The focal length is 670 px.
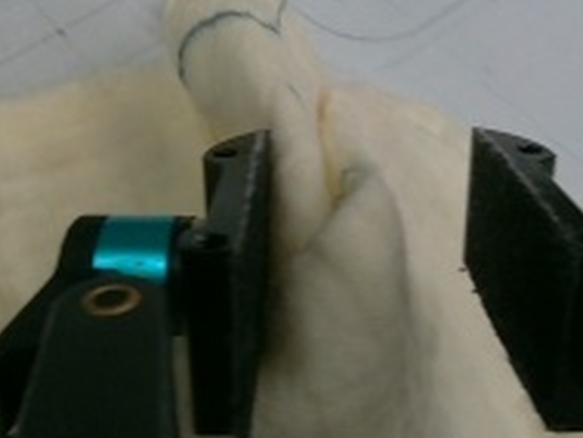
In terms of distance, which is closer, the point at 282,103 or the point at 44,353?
the point at 44,353

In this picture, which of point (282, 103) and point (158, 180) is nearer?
point (282, 103)

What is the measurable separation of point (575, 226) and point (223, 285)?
4.0 cm

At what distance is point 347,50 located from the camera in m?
0.19

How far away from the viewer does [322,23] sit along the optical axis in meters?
0.19

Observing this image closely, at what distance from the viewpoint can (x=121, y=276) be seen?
0.07 meters

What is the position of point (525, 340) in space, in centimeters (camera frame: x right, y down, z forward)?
(3.0, 1.5, 8.6)

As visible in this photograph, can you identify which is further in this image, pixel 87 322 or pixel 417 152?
pixel 417 152

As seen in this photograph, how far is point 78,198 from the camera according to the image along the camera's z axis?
0.15 meters

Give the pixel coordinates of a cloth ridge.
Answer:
(328, 257)

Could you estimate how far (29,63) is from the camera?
17.5cm

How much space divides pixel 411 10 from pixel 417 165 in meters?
0.06

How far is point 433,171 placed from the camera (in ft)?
0.55

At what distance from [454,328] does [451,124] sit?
59mm

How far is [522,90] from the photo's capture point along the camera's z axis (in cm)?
18.9

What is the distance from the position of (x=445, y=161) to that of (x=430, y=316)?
0.146 ft

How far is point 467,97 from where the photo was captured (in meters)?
0.19

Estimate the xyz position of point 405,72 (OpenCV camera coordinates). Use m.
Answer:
(0.032, -0.042, 0.187)
